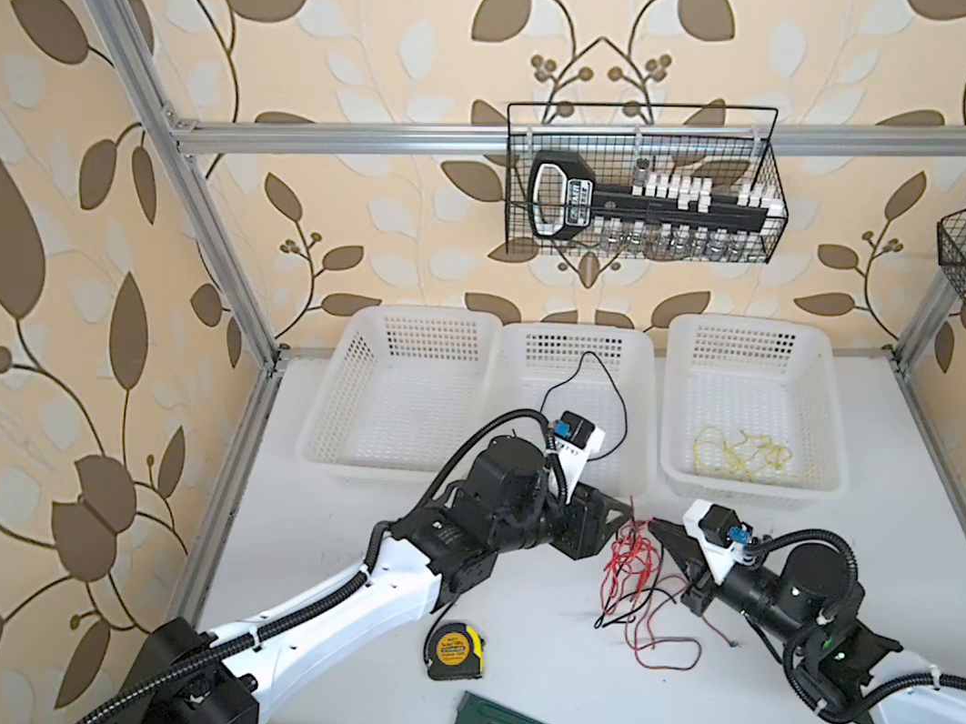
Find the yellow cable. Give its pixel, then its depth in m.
(754, 457), 1.058 m
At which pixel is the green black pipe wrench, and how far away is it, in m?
(477, 714), 0.819 m
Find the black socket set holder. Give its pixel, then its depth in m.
(566, 196), 0.853 m
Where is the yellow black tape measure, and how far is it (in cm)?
(457, 651), 85.2 cm
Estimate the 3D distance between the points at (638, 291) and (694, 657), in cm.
60.1
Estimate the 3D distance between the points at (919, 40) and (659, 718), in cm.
92.1
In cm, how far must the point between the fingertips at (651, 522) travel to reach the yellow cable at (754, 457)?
35.9
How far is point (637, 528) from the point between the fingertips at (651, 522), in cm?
1.8
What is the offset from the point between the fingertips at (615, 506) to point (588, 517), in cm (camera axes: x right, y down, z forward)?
-3.9, -0.1, -10.4
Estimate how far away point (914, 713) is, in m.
0.553
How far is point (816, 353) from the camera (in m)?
1.105
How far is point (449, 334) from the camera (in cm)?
116.2
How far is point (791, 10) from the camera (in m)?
0.820
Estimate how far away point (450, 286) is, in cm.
115.1
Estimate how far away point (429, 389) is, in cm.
118.2
